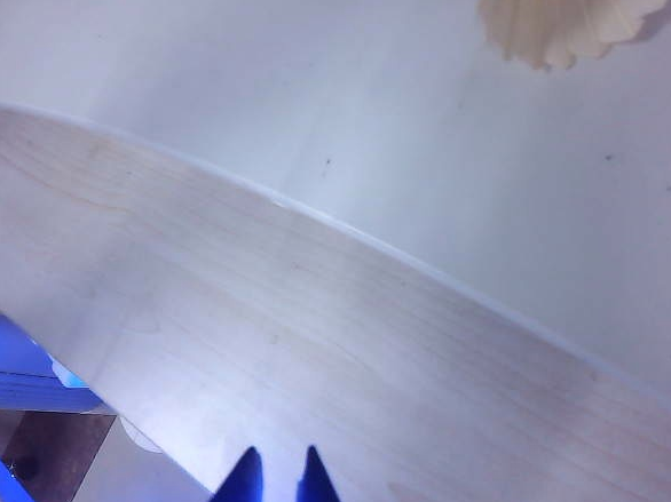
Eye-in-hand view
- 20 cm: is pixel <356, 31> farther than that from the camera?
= Yes.
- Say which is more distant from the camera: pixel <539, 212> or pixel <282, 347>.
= pixel <282, 347>
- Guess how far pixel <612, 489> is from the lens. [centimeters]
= 20.1
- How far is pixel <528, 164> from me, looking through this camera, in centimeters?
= 19.0
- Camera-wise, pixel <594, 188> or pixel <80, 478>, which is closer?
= pixel <594, 188>
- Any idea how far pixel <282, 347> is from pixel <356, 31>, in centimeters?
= 16.4
